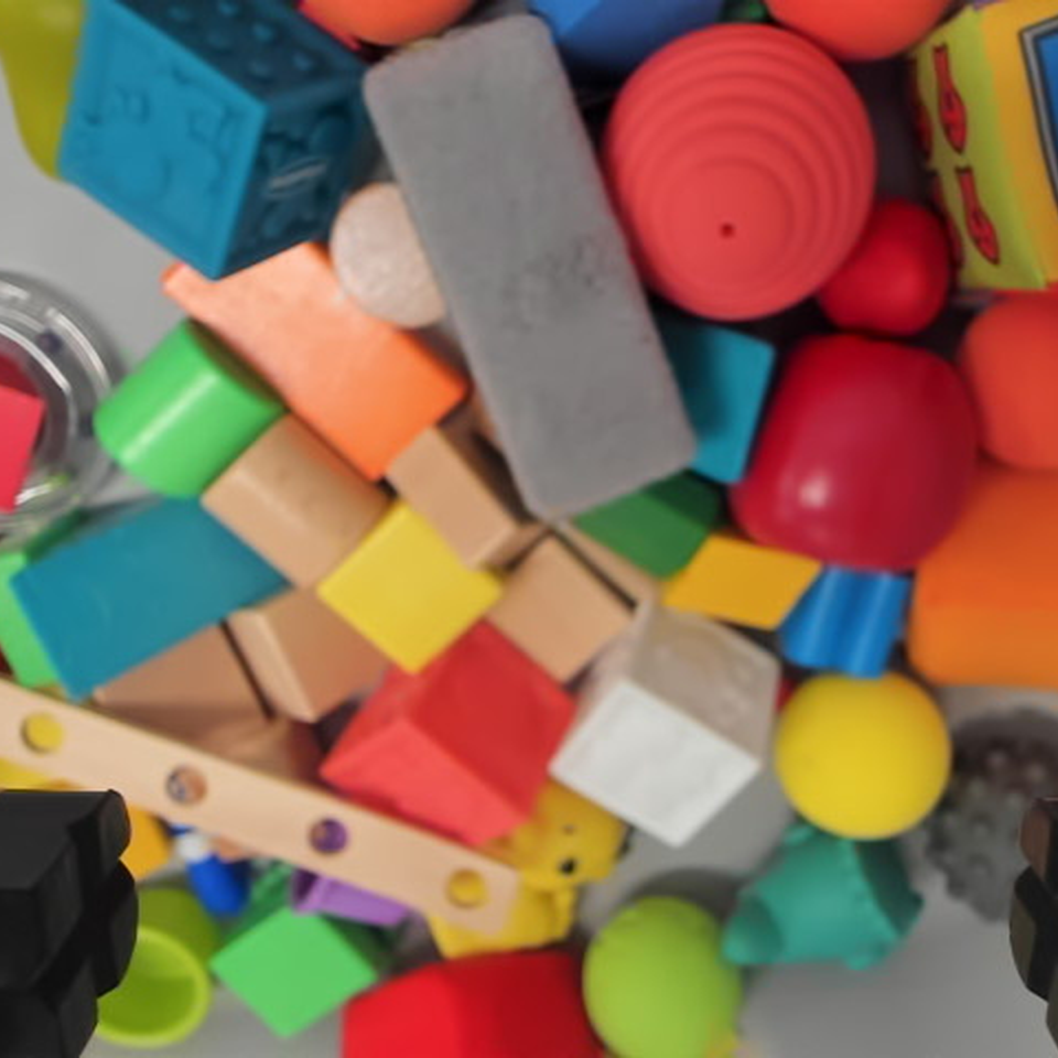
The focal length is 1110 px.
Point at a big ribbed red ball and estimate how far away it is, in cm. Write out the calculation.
Position in the image: (739, 168)
Endpoints: (620, 215), (868, 122)
Apparent size = √((868 − 620)² + (215 − 122)²) = 265 px
Actual size ≈ 7.2 cm
Depth = focal length × actual size ÷ apparent size = 1110 × 7.2 ÷ 265 = 30.2 cm
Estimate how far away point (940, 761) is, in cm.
38.8
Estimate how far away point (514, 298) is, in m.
0.303
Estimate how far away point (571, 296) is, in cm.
30.4
